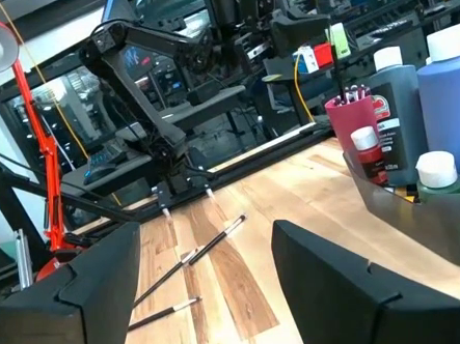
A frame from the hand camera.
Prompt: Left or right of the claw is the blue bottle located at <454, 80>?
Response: right

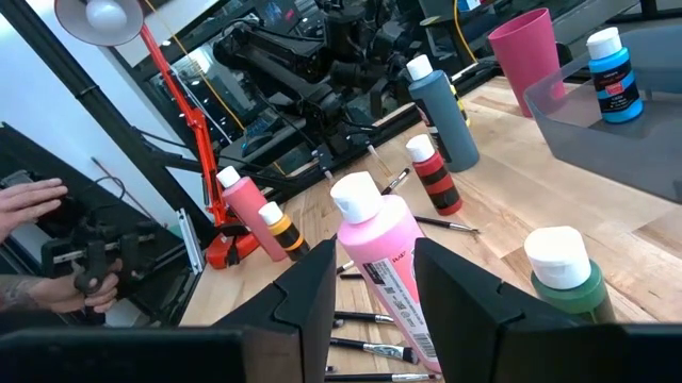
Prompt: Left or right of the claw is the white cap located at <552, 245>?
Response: right

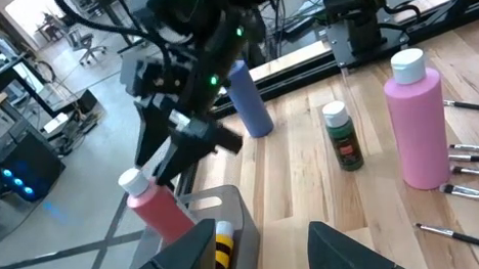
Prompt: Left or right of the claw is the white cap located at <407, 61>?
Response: right

